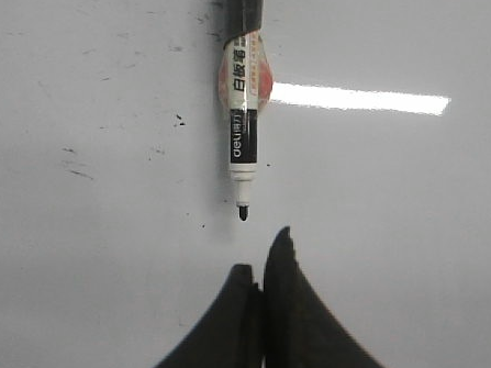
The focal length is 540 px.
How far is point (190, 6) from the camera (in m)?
0.291
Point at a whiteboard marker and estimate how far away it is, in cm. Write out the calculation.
Location: (243, 73)
Edge pixels: (226, 83), (259, 82)
Span in pixels = √((259 − 226)² + (83 − 82)²) = 33 px
True span ≈ 1.7 cm
Depth = focal length × true span ÷ span in pixels = 540 × 1.7 ÷ 33 = 27.8 cm
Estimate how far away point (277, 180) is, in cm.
30.3
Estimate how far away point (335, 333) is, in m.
0.090
